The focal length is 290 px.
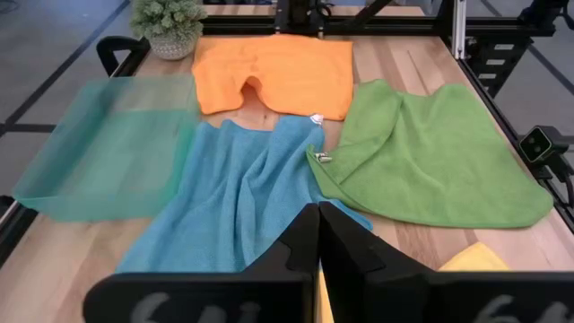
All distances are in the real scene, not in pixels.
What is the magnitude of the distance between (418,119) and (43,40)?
304.2 cm

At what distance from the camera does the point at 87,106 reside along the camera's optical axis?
47.9cm

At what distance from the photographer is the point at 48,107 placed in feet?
5.94

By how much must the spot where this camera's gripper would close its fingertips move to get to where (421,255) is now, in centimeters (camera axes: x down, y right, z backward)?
(9.5, 15.4, -25.1)

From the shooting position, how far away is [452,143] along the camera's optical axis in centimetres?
48.9

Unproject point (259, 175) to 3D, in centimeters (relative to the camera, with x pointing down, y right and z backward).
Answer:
(1.6, -4.4, -42.1)

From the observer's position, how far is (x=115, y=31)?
2466 mm

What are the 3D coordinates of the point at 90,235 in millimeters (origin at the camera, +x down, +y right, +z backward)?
(93, -261, -375)

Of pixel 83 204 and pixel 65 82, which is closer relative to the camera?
pixel 83 204

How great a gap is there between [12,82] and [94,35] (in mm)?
728

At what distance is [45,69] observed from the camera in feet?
6.82

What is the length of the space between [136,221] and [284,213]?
0.658 ft

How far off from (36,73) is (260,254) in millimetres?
2571

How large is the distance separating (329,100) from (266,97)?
12.0 centimetres

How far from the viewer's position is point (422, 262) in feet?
1.16

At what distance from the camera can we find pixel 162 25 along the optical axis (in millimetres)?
568

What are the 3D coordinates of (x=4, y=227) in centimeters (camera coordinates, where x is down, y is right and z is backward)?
(8.0, -36.3, -36.6)

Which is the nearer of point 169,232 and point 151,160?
point 169,232

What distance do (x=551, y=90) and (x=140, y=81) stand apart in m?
2.33

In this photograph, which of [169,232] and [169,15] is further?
[169,15]

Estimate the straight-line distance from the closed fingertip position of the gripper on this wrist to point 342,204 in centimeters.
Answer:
30.3

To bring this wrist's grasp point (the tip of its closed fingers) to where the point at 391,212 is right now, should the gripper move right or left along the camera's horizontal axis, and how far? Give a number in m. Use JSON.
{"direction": "right", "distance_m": 0.130}

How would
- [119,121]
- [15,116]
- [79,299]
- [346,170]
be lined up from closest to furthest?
[79,299] → [346,170] → [119,121] → [15,116]

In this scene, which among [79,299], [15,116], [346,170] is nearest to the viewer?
[79,299]

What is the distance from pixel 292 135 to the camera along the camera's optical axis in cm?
47.9

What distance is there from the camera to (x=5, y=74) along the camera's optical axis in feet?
6.68

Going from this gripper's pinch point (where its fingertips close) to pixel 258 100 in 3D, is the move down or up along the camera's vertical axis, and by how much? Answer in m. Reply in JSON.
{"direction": "up", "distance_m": 0.141}
